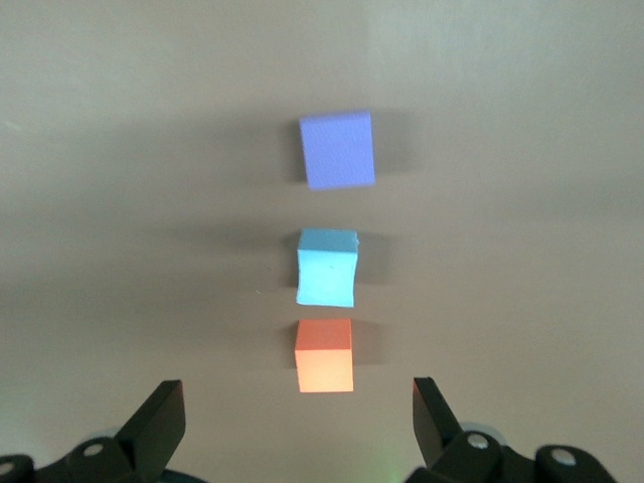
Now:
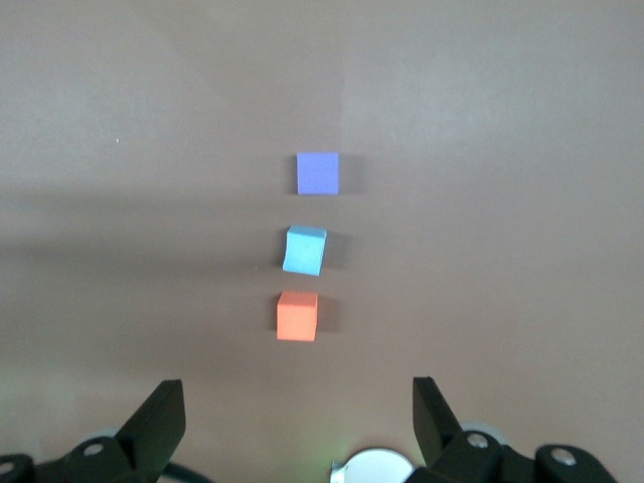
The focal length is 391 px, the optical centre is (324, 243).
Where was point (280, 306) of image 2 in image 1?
[299, 351]
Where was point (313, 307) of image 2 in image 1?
[346, 349]
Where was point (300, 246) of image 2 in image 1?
[320, 268]
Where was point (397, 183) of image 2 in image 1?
[466, 149]
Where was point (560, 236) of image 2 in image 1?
out of view
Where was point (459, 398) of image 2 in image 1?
[553, 431]
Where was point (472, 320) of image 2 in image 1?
[578, 335]
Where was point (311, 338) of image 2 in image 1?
[347, 389]
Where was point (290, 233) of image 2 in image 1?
[303, 251]
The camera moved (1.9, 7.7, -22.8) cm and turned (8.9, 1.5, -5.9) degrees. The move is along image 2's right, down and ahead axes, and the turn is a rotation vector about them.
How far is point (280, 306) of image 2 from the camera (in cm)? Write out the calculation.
In image 1: (299, 351)
Lens distortion: small
Corrected for the turn = (299, 351) rotated by (-8.9, -1.5, 5.9) degrees = (272, 416)
Disparity in y = 416 − 306 = 110 px
Pixels from centre = 416 − 243 = 173 px
Depth = (focal length × move down − pixels from centre × move ahead) ÷ disparity = (391 × 7.7 − 173 × (-22.8)) ÷ 110 = (3010.7 − (-3944.4)) ÷ 110 = 6955.1 ÷ 110 = 63.2 cm
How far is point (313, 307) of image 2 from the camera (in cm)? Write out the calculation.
In image 1: (346, 349)
Lens distortion: small
Corrected for the turn = (346, 349) rotated by (-8.9, -1.5, 5.9) degrees = (322, 419)
Disparity in y = 419 − 307 = 112 px
Pixels from centre = 419 − 243 = 176 px
Depth = (focal length × move down − pixels from centre × move ahead) ÷ disparity = (391 × 7.7 − 176 × (-22.8)) ÷ 112 = (3010.7 − (-4012.8)) ÷ 112 = 7023.5 ÷ 112 = 62.7 cm
